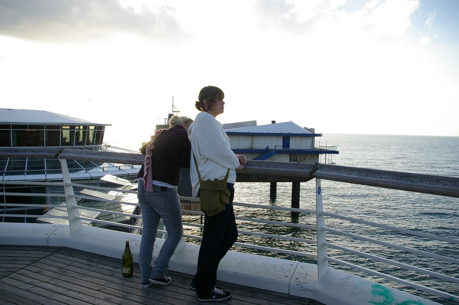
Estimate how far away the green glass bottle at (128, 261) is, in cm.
307.2
